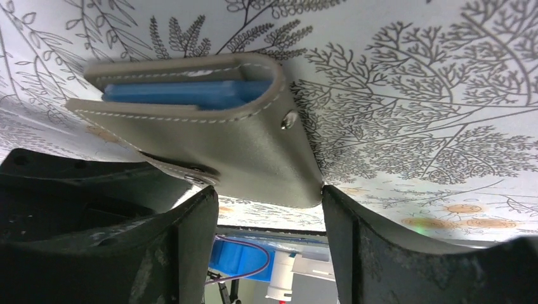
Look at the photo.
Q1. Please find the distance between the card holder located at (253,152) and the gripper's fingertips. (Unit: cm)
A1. 5.6 centimeters

